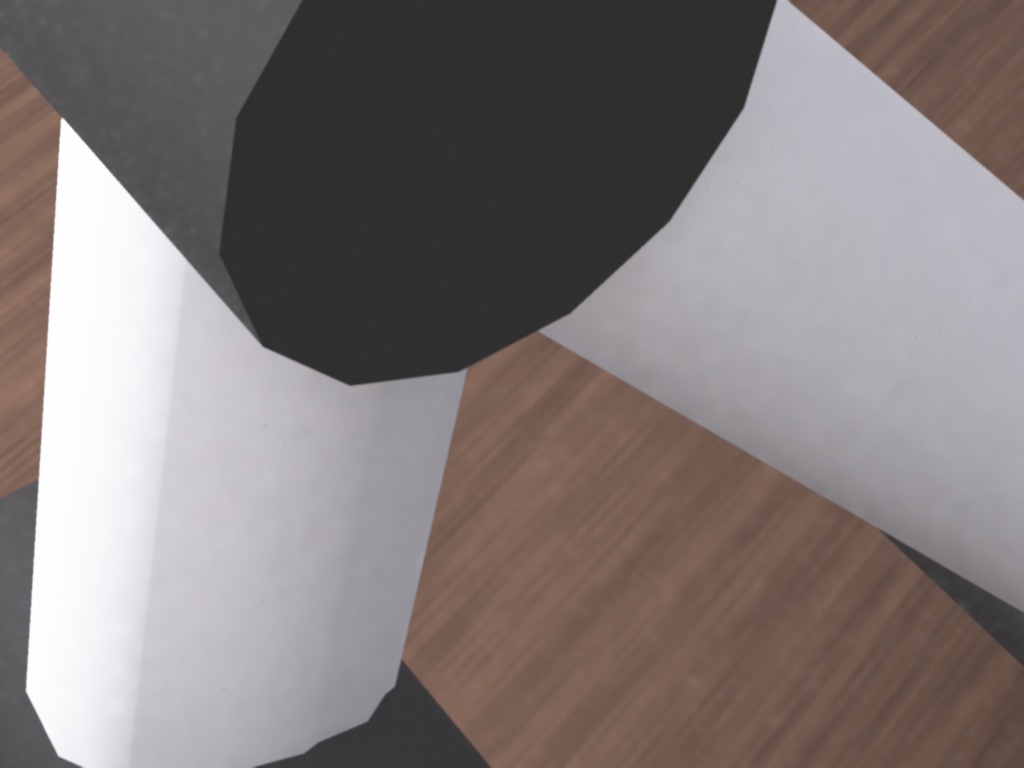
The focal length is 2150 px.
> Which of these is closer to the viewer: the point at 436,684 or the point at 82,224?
The point at 82,224.
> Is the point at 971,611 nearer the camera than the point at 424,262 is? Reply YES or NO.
NO.
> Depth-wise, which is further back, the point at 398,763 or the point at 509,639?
The point at 509,639.
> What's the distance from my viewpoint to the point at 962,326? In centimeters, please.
42.5 centimetres.
